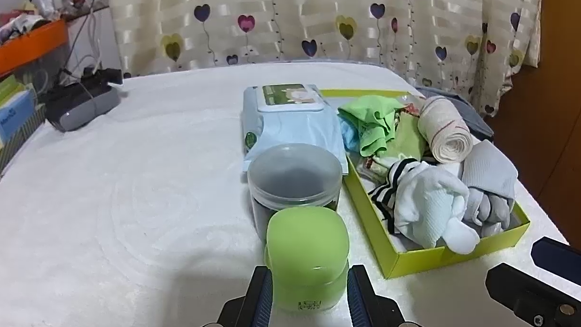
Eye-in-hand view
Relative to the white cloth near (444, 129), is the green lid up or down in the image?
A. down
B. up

A

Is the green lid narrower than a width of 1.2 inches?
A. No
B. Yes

A

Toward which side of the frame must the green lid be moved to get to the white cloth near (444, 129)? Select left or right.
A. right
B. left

A

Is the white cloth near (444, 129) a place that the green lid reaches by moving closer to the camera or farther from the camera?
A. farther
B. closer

A

